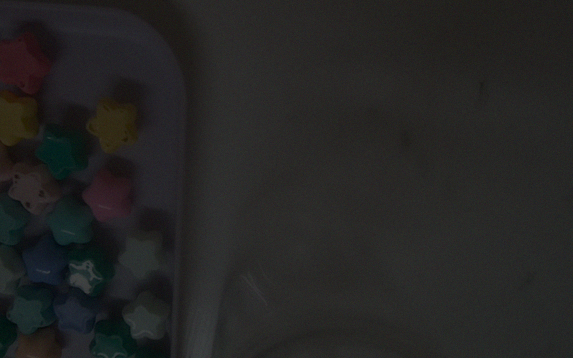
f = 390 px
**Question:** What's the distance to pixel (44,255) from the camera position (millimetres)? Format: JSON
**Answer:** {"value_mm": 178}

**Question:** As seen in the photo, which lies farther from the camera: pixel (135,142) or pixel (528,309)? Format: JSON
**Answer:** {"value": "pixel (528,309)"}

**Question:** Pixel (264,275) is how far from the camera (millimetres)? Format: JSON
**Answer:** {"value_mm": 204}

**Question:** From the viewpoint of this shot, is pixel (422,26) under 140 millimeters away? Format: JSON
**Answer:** {"value": false}

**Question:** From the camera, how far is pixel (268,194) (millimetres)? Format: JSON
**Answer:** {"value_mm": 196}

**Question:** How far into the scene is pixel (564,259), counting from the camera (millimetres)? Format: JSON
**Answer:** {"value_mm": 217}

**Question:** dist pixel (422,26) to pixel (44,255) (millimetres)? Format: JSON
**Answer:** {"value_mm": 206}

